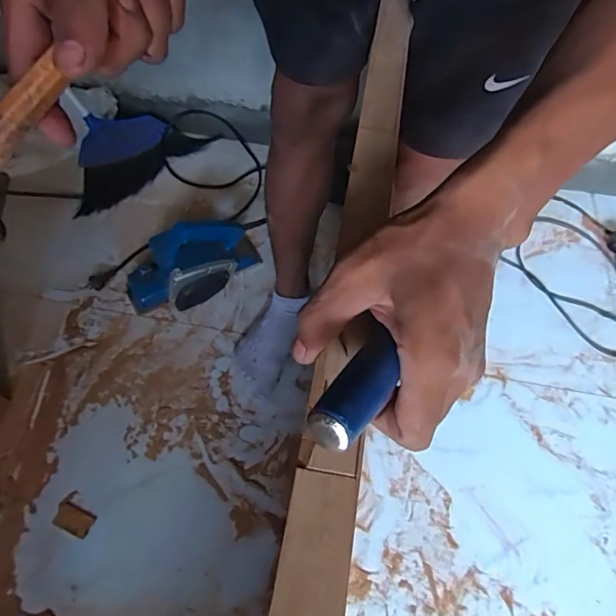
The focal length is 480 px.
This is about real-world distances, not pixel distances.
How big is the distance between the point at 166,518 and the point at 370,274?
26.89 inches

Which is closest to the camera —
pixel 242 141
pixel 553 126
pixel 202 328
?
pixel 553 126

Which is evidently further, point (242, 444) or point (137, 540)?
point (242, 444)

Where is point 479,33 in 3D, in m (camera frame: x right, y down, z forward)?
(0.151, -0.243, 0.422)

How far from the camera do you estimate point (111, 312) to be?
0.976 m

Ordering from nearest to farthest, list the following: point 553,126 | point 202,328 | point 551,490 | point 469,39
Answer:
1. point 553,126
2. point 469,39
3. point 551,490
4. point 202,328

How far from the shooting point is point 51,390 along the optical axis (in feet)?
2.896

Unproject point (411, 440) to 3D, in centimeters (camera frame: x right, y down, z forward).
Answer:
(5.2, 6.6, 23.8)

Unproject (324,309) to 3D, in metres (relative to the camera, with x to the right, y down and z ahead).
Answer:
(0.009, 0.001, 0.259)

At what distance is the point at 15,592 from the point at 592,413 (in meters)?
1.009

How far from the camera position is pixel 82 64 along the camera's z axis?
232 mm

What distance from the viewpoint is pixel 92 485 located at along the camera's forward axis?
789 millimetres

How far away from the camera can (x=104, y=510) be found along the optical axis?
2.522ft

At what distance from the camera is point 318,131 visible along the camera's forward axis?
0.623 metres

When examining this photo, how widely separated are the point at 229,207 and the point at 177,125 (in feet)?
0.912

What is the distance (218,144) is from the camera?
1.216 meters

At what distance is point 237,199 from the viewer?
1148 millimetres

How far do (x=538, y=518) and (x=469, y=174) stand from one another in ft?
2.485

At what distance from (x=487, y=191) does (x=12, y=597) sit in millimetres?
843

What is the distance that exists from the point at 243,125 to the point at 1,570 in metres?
1.050

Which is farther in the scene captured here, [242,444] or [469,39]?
[242,444]

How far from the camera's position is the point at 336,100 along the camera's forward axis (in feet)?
1.954

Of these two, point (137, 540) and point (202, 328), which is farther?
point (202, 328)
